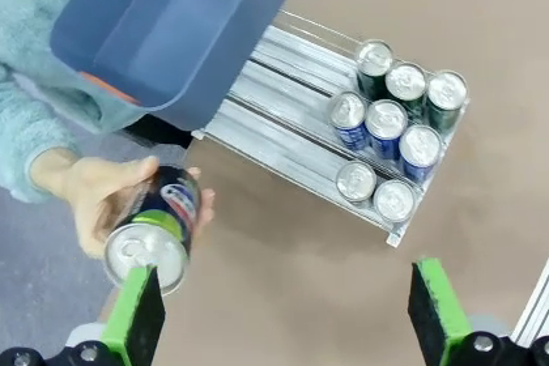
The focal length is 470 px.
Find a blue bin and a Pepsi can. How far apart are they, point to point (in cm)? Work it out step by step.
Blue bin: at (175, 4), depth ≈ 58.1 cm
Pepsi can: at (384, 115), depth ≈ 57.7 cm
Gap in the image plane ≈ 30.0 cm
Depth gap = 58.1 − 57.7 = 0.4 cm
Total distance = √(gap in the image plane² + depth gap²) = √(30.0² + 0.4²) = 30.0 cm
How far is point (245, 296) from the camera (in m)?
0.699
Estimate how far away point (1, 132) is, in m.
0.449
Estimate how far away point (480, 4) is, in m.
0.734
